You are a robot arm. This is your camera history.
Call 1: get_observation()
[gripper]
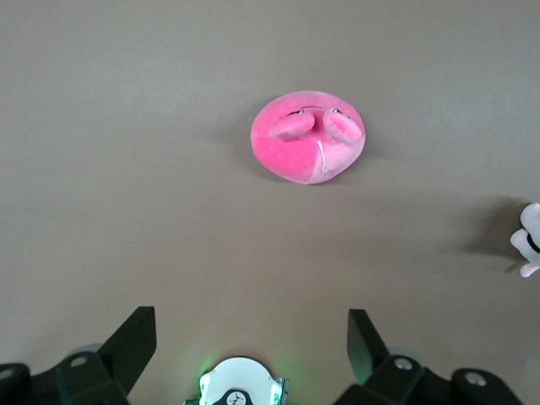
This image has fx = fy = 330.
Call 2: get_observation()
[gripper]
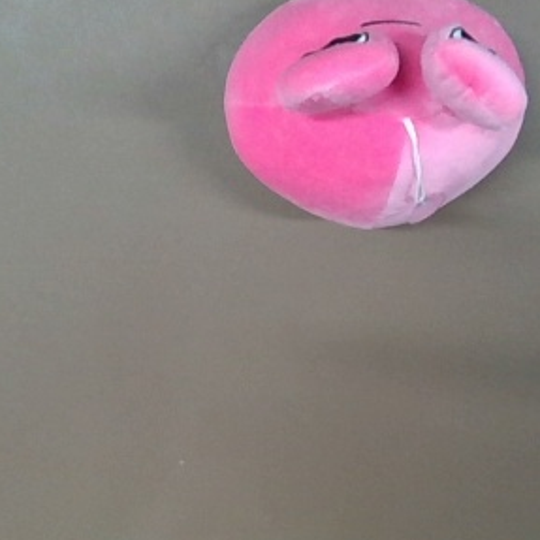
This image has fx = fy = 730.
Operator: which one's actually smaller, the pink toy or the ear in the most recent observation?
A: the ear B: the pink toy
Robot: A
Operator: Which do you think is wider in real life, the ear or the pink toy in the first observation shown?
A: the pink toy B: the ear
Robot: A
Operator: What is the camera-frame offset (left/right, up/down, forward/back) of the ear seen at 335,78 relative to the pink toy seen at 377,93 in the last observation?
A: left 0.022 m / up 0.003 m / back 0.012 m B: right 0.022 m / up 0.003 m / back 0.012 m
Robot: A
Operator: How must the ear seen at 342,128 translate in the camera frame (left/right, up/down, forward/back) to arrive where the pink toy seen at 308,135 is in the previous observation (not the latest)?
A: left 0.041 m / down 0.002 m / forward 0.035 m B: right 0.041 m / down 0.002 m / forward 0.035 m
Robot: A
